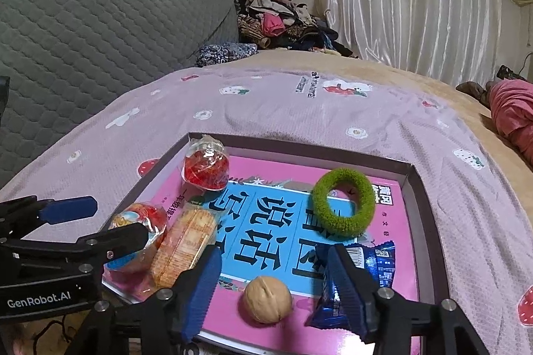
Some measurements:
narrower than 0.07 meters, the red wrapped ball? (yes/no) Yes.
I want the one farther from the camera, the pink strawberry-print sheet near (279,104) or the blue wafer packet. The pink strawberry-print sheet.
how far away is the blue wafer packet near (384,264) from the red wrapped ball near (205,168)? 0.184 meters.
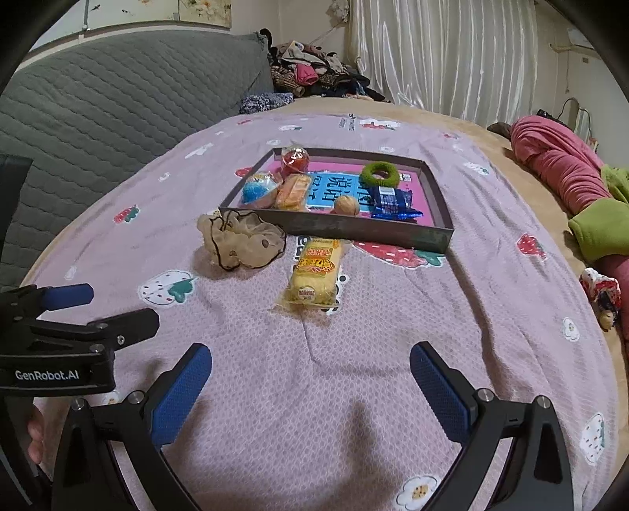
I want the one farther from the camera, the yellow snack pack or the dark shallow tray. The dark shallow tray.
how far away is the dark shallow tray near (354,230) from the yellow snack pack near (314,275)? 0.103 meters.
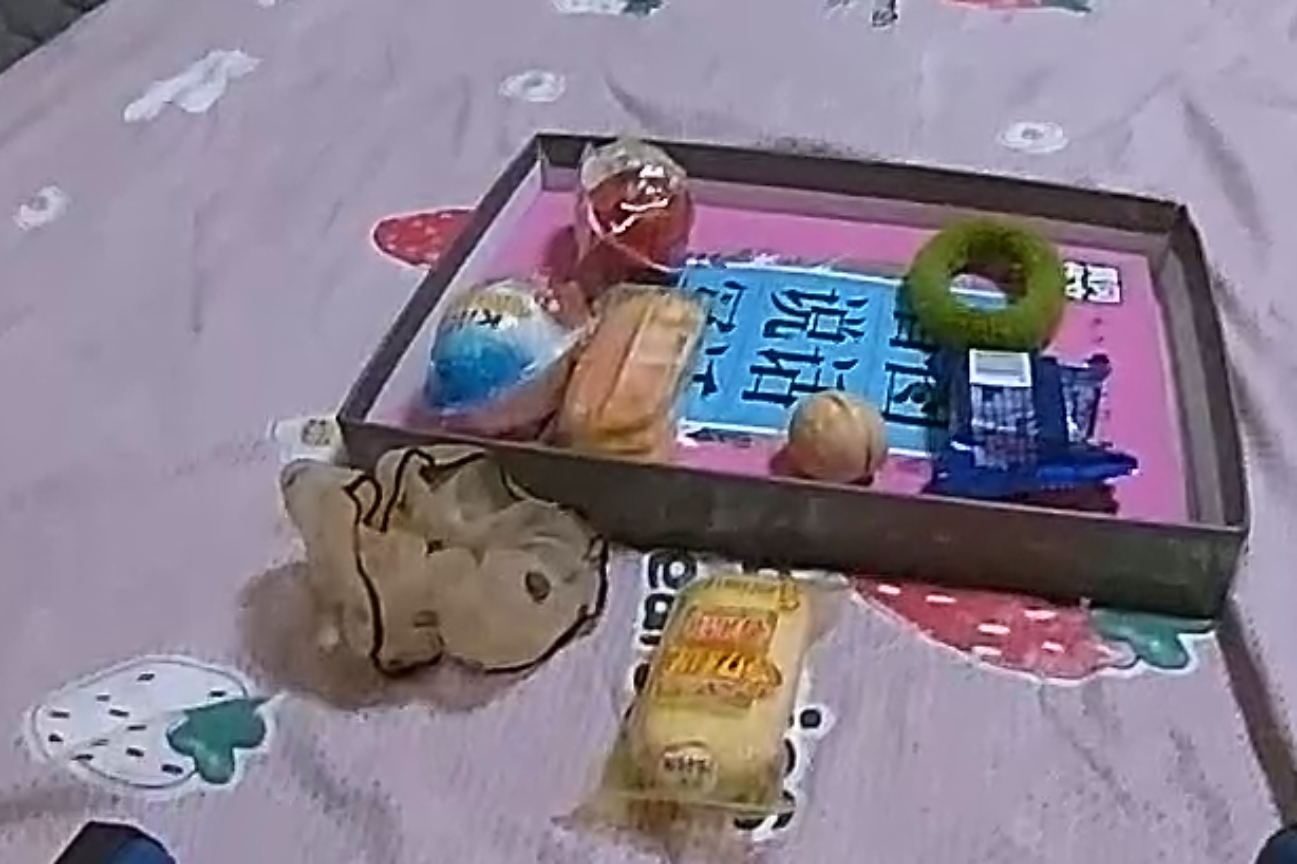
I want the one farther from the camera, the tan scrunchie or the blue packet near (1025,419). The blue packet.
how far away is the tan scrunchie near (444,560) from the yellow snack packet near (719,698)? 0.087 meters.
